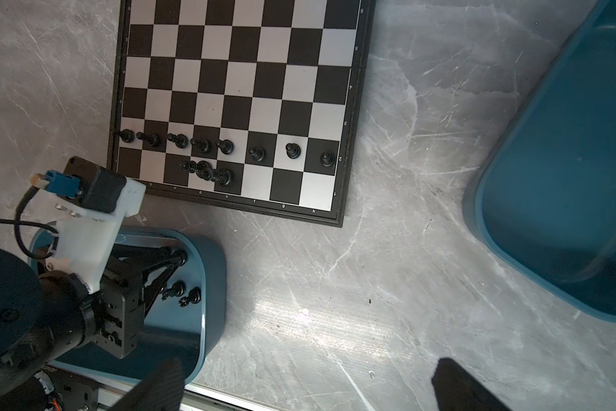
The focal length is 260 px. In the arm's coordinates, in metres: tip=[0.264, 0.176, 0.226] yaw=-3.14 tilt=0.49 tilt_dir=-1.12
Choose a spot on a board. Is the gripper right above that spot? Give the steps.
Board: pixel (248, 72)
Spot straight below the gripper: (346, 264)
Offset right in the picture ≈ -0.111 m
Offset up in the picture ≈ 0.206 m
Picture right, in the arm's axes = (cos(yaw), sin(yaw)) = (cos(-3.14), sin(-3.14)) = (-1.000, -0.002)
Picture up, in the arm's axes = (-sin(yaw), cos(yaw)) = (0.002, -1.000)
Move = offset right × picture right + offset up × picture up = -0.111 × (-1.000, -0.002) + 0.206 × (0.002, -1.000) = (0.111, -0.206) m
New position = tip + move = (0.264, 0.176) + (0.111, -0.206) = (0.375, -0.030) m
Length of the move = √(0.111² + (-0.206)²) = 0.234 m
Lined up (within 0.02 m)? 0.234 ≥ 0.02, so no
